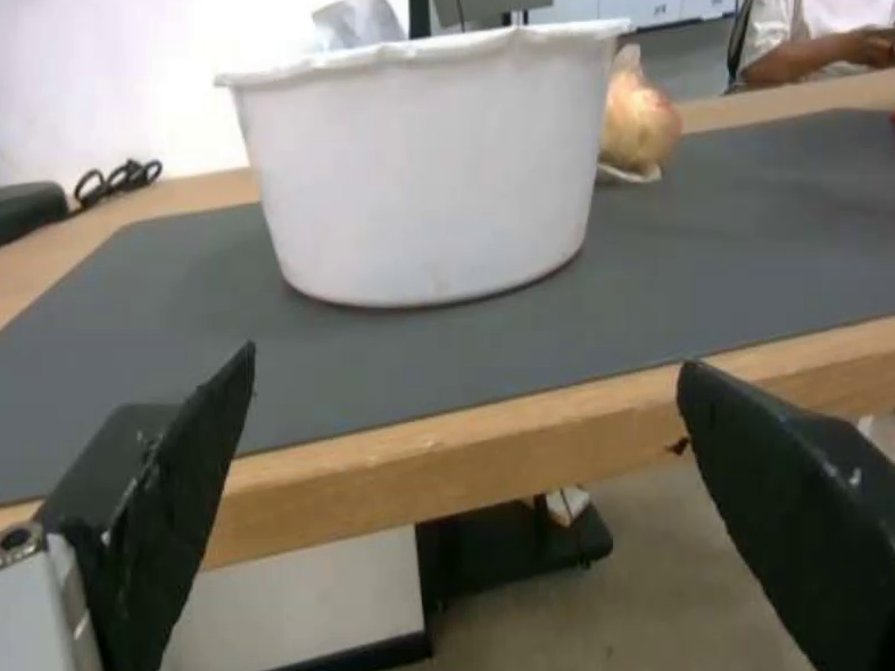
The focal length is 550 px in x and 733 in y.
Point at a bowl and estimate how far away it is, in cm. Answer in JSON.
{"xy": [423, 162], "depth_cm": 24.1}
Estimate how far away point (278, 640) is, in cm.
105.7
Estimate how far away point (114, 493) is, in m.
0.08
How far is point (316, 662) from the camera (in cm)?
107.6
